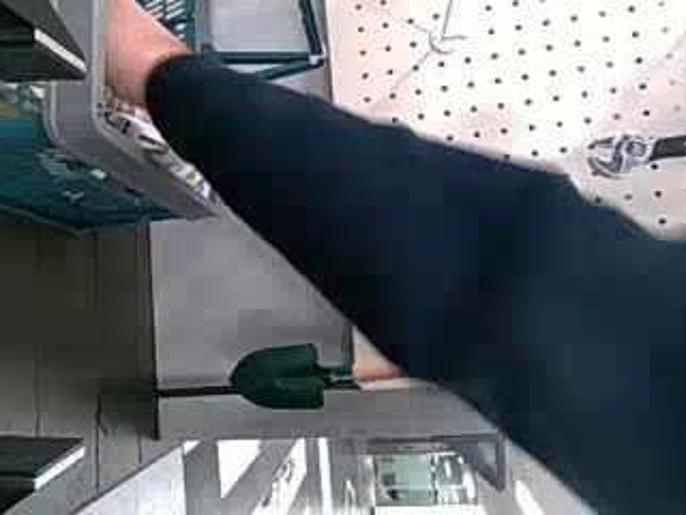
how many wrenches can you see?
One
Along the viewing direction, how far away is the green trowel seen at (301, 376)? Use mm.
430 mm
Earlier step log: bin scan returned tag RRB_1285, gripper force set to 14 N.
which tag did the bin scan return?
The bin scan returned tag RRB_1285.
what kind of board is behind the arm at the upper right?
A pale pegboard with holes
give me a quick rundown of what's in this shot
An arm in a dark sleeve reaches across the view into a grey and teal container, with a pegboard holding a tool on one side and a green-bladed digging tool below.
